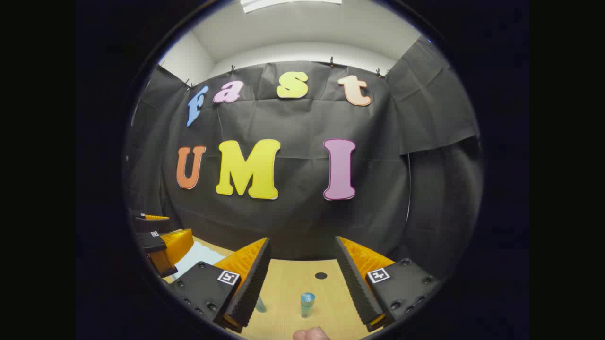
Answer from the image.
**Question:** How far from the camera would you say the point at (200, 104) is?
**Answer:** 80.3 cm

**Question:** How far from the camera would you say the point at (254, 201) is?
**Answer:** 74.0 cm

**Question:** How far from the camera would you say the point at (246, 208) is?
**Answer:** 74.1 cm

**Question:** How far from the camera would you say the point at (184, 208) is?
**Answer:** 79.3 cm

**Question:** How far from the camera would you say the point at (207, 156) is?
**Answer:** 78.0 cm

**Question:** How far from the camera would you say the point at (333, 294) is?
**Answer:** 45.7 cm

